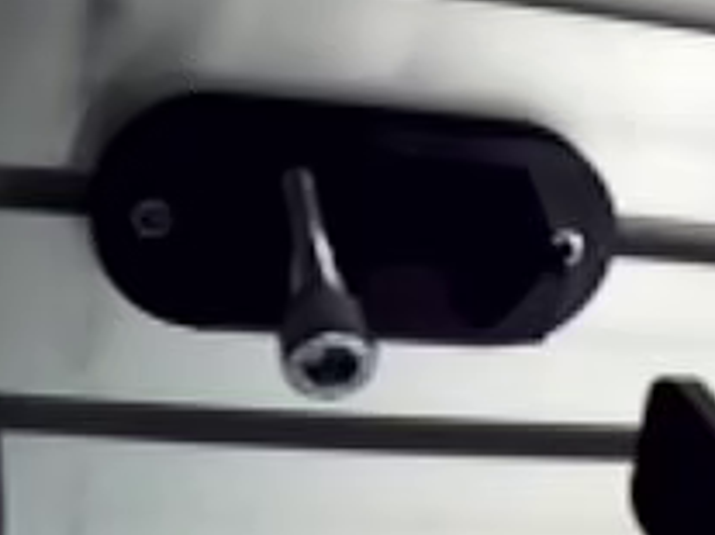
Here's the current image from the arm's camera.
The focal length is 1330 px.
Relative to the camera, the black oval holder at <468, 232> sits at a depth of 25.1 centimetres.
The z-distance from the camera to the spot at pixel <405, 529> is 29.8 centimetres.
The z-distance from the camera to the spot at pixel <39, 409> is 27.4 centimetres.
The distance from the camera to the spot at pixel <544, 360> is 28.7 centimetres.
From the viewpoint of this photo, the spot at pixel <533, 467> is 29.8 centimetres away.
